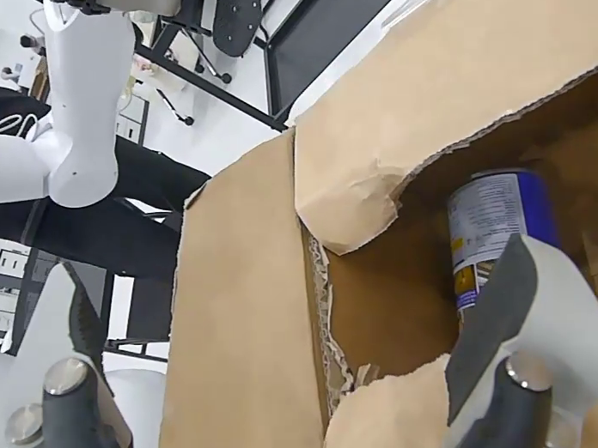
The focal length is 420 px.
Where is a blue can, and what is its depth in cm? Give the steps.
Location: (502, 222)
Opposite edges: (451, 245), (557, 231)
Apparent span = sqrt((557 - 451)^2 + (245 - 231)^2) = 107 px
Actual span: about 6.3 cm
Distance from the camera = focal length * actual span / apparent span = 420 * 6.3 / 107 = 24.7 cm
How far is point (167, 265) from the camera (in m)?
0.99
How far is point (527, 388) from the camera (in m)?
0.07
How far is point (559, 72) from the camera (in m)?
0.15
